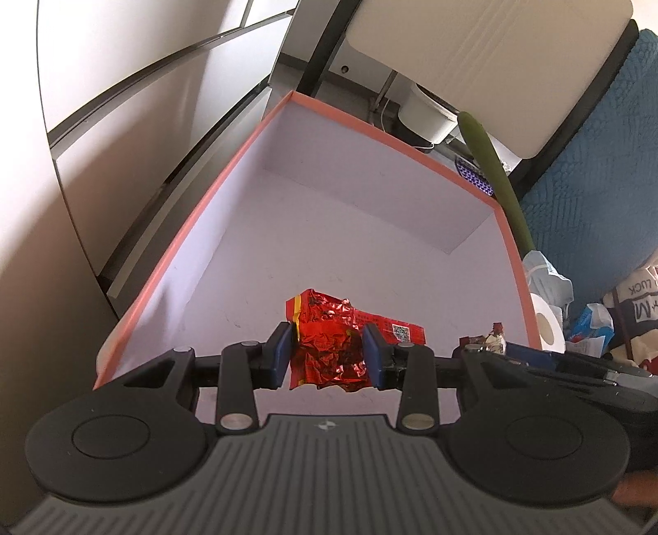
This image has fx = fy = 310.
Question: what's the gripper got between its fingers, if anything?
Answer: a shiny red wrapper

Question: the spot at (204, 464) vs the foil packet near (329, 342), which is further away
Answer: foil packet near (329, 342)

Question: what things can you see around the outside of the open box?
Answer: white drawers, a paper roll, a face mask, a long green thing, blue quilted fabric

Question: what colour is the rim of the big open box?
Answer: salmon pink

